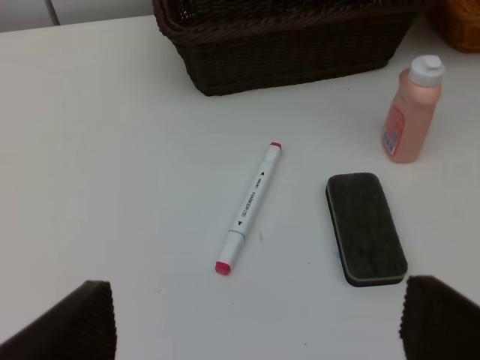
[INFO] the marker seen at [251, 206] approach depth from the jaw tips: 30.2 centimetres
